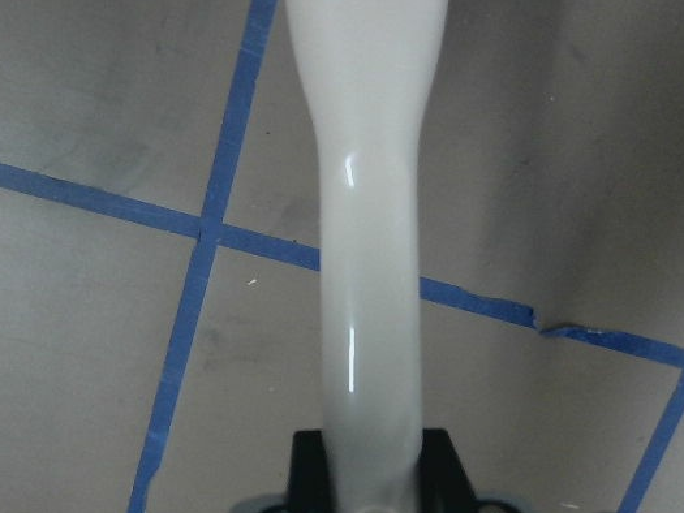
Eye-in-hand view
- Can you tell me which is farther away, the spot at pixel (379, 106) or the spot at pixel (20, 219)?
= spot at pixel (20, 219)
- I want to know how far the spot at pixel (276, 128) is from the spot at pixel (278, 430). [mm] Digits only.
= 142
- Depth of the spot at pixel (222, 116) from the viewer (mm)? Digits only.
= 249
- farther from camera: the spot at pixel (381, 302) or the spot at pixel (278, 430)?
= spot at pixel (278, 430)
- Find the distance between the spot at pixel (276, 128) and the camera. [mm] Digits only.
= 252
